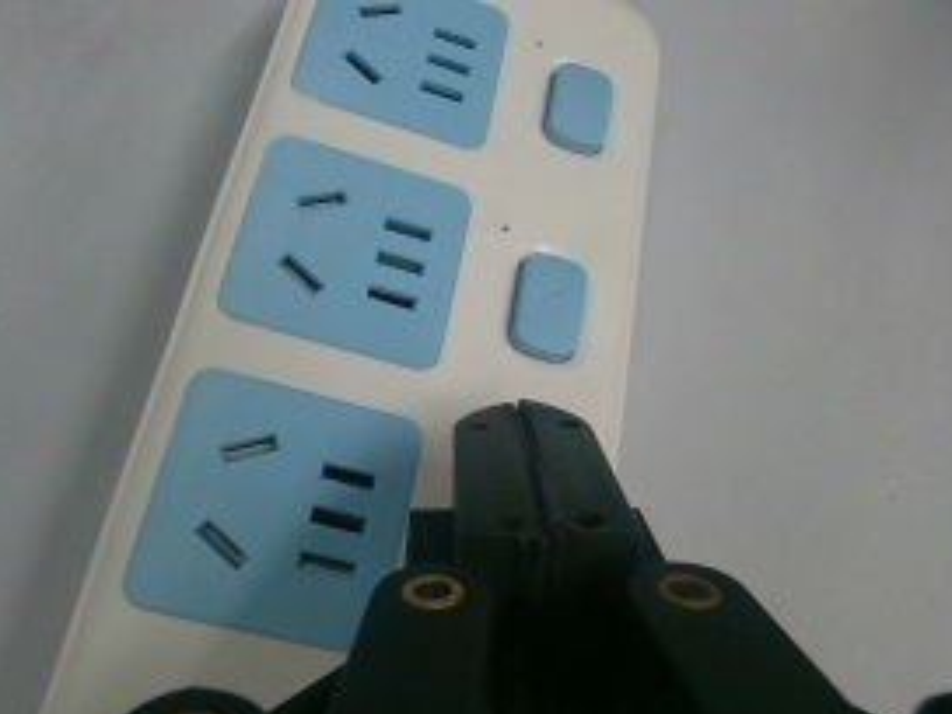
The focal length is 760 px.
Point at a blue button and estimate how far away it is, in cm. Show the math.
Position in the image: (551, 302)
Edge pixels: (516, 303), (581, 313)
Apparent span = √((581 − 516)² + (313 − 303)²) = 66 px
Real span ≈ 1.1 cm
Distance from the camera = focal length × real span / apparent span = 760 × 1.1 / 66 = 12.7 cm
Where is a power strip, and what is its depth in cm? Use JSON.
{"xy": [411, 292], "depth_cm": 12.1}
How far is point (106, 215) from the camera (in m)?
0.145
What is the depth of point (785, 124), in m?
0.193
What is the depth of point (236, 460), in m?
0.107
